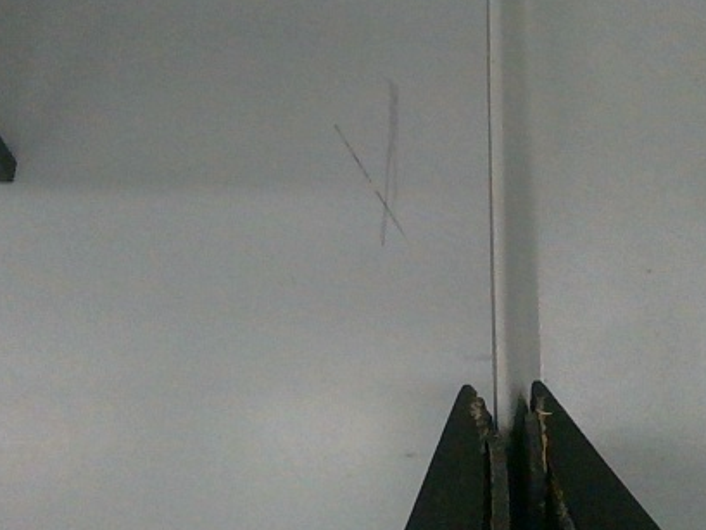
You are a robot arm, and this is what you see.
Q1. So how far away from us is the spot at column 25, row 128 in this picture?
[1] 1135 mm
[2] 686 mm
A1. [1] 1135 mm

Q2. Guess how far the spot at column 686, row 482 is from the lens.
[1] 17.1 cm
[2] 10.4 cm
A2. [2] 10.4 cm

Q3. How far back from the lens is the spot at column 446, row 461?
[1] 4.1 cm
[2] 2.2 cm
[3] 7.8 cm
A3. [3] 7.8 cm

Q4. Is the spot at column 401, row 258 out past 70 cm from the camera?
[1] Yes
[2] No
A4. [1] Yes

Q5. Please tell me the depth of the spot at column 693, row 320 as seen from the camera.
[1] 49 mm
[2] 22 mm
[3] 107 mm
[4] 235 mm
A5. [3] 107 mm

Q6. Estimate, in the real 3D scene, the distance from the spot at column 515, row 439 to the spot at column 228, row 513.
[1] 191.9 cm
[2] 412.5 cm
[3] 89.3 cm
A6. [3] 89.3 cm

